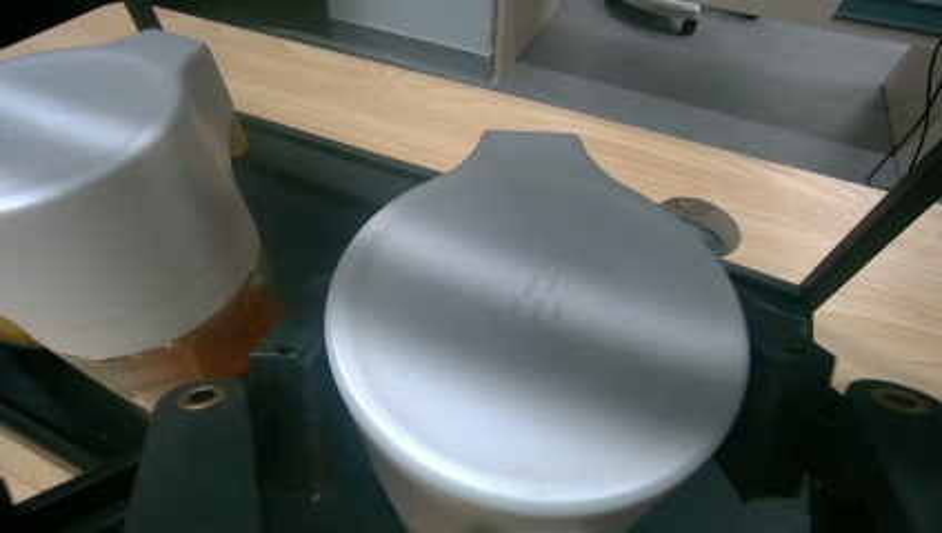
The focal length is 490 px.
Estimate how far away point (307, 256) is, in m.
0.27
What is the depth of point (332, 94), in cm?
40.7
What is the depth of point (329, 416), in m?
0.08
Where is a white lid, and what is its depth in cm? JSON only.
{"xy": [538, 343], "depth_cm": 6.8}
